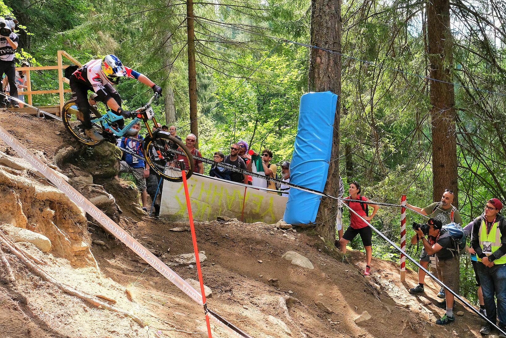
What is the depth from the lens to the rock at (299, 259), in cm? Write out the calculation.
Opposite edges: (285, 252), (313, 268)
Physical size across the line of sight: about 39.8 cm
Apparent size = sqrt((313 - 285)^2 + (268 - 252)^2) = 32 px
Focal length: about 500 px
Depth = focal length * physical size / apparent size = 500 * 39.8 / 32 = 621.9 cm
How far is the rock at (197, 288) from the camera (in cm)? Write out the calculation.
Opposite edges: (185, 279), (211, 296)
Physical size across the line of sight: about 28.5 cm
Apparent size = sqrt((211 - 185)^2 + (296 - 279)^2) = 31 px
Depth = focal length * physical size / apparent size = 500 * 28.5 / 31 = 459.7 cm
